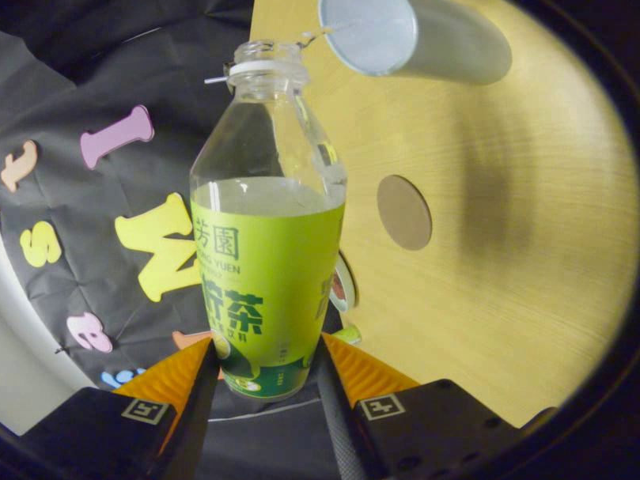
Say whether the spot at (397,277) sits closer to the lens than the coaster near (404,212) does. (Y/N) N
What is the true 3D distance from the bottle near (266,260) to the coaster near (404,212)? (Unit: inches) 11.6 in
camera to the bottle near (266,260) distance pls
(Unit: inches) 3.2 in
